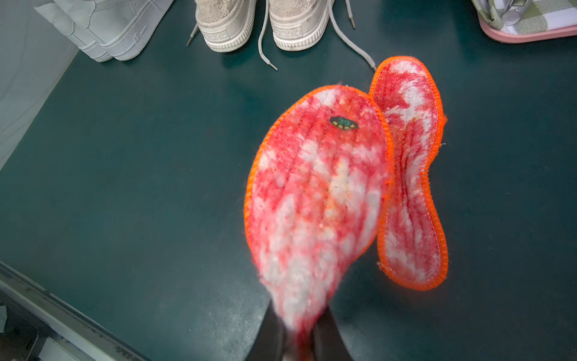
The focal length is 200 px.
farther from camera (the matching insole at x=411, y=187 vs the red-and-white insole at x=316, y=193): The matching insole
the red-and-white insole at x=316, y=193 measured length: 4.4 inches
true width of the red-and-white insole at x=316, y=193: 2.2 inches
